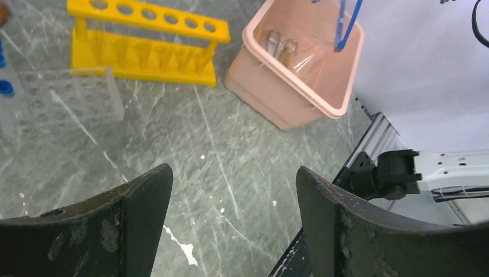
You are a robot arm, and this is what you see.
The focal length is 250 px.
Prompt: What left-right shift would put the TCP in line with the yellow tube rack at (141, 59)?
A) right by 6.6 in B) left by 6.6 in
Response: B) left by 6.6 in

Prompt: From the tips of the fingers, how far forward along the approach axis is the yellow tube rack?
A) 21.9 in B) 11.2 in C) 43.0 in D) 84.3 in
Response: B) 11.2 in

